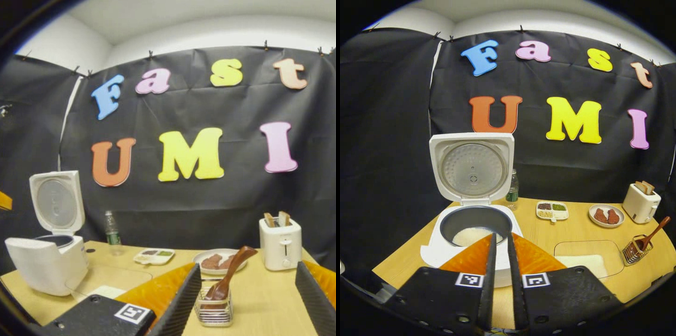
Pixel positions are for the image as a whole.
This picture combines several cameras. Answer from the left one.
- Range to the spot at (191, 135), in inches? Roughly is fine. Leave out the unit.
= 41
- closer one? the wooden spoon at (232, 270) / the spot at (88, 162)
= wooden spoon at (232, 270)
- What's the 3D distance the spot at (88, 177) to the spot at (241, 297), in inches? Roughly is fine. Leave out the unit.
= 45
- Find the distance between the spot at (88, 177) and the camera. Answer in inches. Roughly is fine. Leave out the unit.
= 48
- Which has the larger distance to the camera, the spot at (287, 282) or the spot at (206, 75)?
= spot at (206, 75)
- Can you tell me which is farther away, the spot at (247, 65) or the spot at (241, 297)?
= spot at (247, 65)
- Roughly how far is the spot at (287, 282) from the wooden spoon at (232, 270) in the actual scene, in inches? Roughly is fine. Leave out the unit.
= 8
